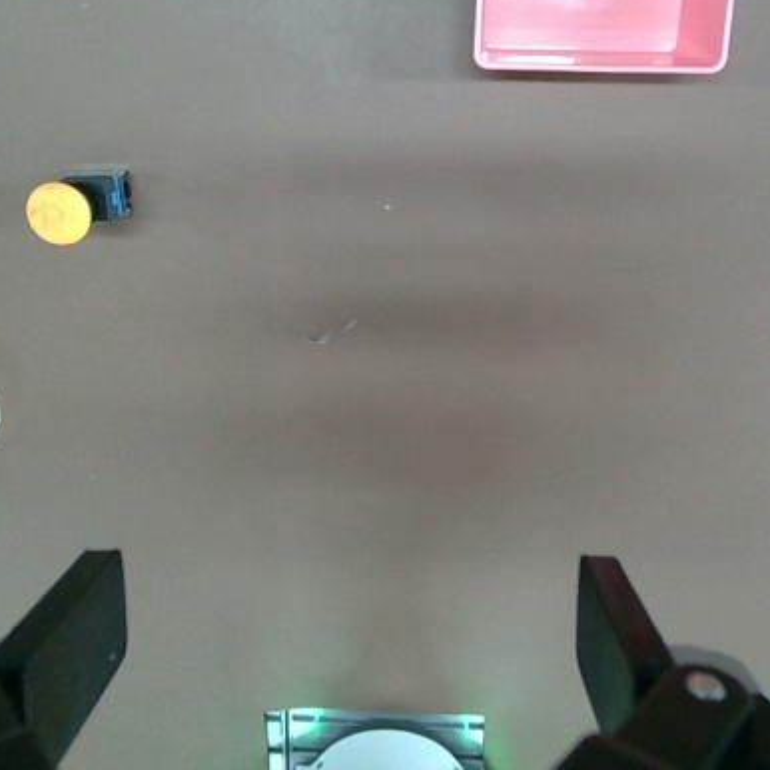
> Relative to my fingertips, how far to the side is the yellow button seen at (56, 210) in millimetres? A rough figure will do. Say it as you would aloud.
left one hundred ninety-eight millimetres
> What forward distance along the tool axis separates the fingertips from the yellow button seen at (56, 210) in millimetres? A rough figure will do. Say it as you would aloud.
three hundred ten millimetres
